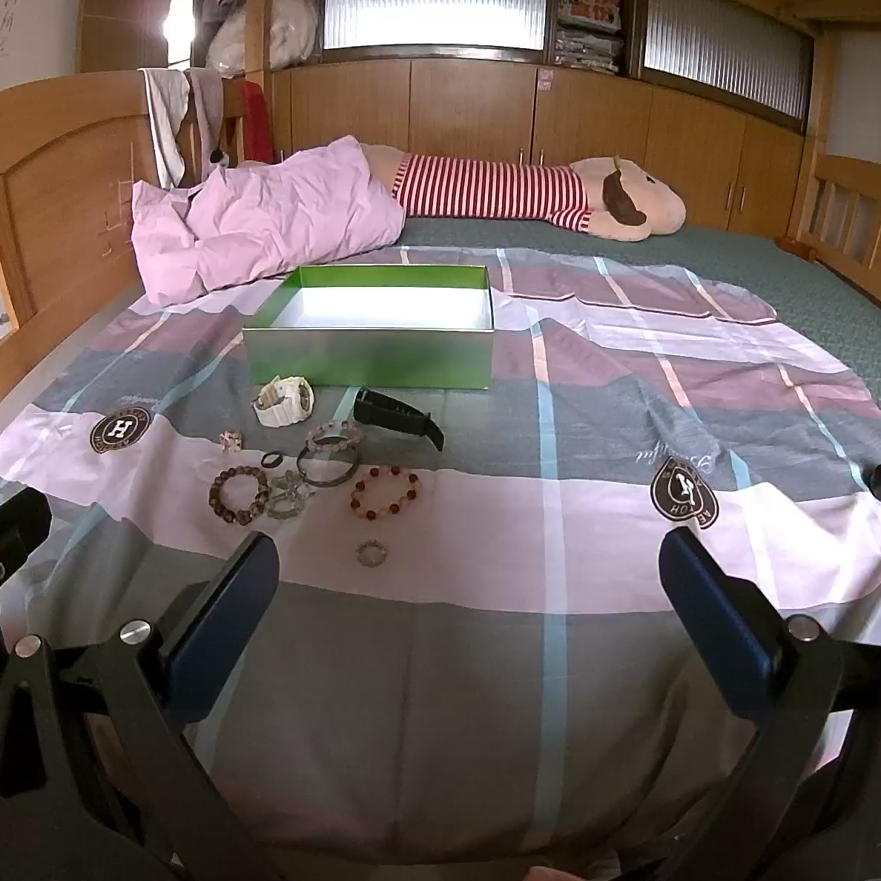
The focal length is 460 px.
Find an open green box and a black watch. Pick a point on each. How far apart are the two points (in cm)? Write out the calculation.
Open green box: at (367, 359), depth: about 46.5 cm
Black watch: at (398, 416), depth: about 42.5 cm
Gap across the image: about 7.0 cm
Depth gap = 46.5 - 42.5 = 4.0 cm
Straight-line distance = sqrt(gap across the image^2 + depth gap^2) = sqrt(7.0^2 + 4.0^2) = 8.1 cm
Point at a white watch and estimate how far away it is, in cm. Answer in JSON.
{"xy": [285, 401], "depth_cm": 41.4}
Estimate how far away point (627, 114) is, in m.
1.168
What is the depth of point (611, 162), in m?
1.103
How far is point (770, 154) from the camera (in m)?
1.198
